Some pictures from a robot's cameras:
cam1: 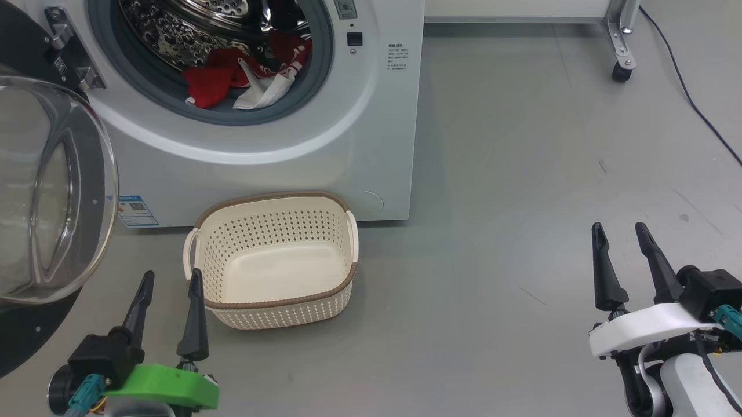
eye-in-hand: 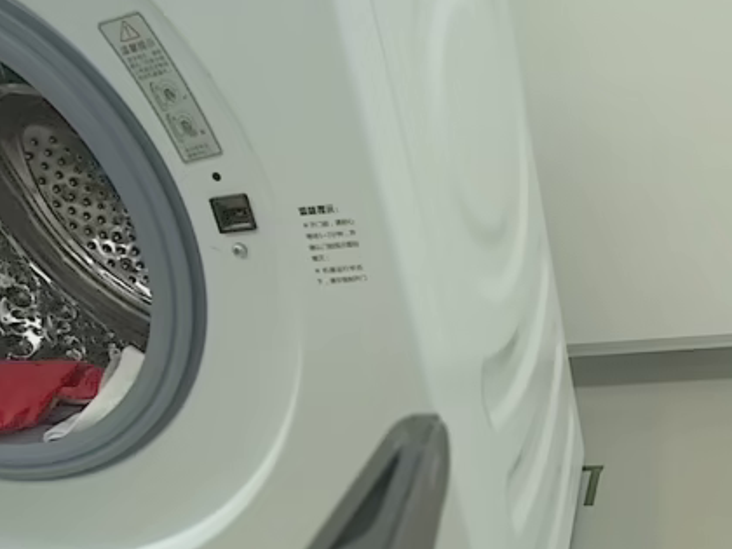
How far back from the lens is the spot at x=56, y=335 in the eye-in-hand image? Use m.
Roughly 0.757 m.
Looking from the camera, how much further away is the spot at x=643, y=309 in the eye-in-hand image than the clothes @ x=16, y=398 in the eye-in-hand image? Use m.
Roughly 0.410 m.
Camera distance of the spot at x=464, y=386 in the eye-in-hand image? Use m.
Roughly 0.548 m.
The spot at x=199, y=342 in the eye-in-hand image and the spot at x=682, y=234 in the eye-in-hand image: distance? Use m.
Roughly 0.688 m.
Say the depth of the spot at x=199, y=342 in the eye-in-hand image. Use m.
Roughly 0.558 m.
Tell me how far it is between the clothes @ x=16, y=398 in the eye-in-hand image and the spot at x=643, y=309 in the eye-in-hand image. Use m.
Roughly 0.727 m.
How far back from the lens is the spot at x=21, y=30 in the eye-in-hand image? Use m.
Roughly 0.520 m.
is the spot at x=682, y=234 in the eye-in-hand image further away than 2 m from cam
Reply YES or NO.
NO.
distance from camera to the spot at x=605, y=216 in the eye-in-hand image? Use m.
Roughly 1.057 m.
